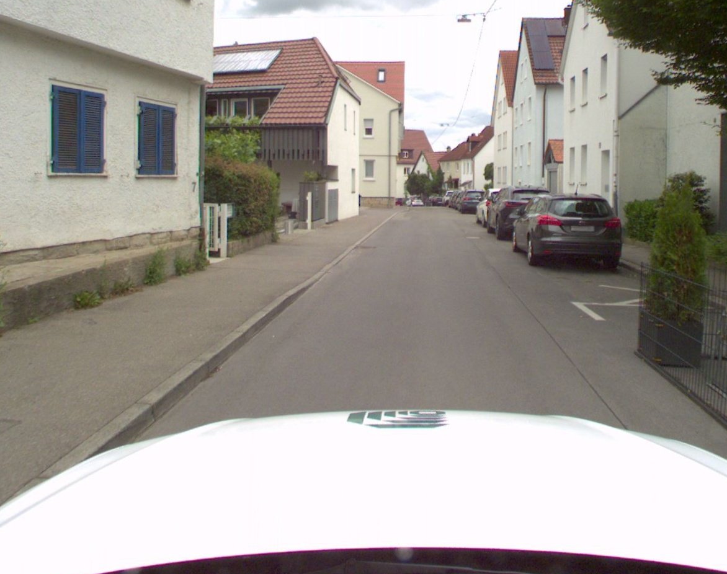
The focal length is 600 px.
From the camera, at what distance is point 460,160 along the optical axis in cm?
7660

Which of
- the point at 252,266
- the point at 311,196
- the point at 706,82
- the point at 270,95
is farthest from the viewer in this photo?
the point at 270,95

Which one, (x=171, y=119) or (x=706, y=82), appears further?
(x=171, y=119)

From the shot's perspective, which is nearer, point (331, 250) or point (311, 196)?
point (331, 250)

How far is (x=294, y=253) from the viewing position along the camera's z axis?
1332cm

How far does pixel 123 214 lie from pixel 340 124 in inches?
676

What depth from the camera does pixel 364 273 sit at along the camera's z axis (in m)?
10.8

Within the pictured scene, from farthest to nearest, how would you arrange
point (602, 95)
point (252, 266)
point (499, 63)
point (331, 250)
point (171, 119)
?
point (499, 63) > point (602, 95) > point (331, 250) > point (252, 266) > point (171, 119)

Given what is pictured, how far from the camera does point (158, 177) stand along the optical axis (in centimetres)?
932

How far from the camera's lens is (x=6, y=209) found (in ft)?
22.4

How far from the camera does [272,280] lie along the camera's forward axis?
9.48m

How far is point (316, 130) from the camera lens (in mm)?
22322

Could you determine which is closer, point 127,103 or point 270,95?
point 127,103

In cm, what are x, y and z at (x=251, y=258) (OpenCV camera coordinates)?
(-229, -62, 1246)

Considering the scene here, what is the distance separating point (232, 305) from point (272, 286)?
4.72 feet

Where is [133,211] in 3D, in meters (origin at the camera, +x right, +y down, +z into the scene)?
(-3.35, -1.11, 8.86)

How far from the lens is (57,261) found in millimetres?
7531

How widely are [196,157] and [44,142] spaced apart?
311 centimetres

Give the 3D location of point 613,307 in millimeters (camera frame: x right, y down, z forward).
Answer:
(3282, 239, 7933)

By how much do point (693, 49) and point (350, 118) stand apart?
20145mm

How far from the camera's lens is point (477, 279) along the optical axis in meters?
10.0

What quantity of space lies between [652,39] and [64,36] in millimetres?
7749

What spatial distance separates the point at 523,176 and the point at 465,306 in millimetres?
32393
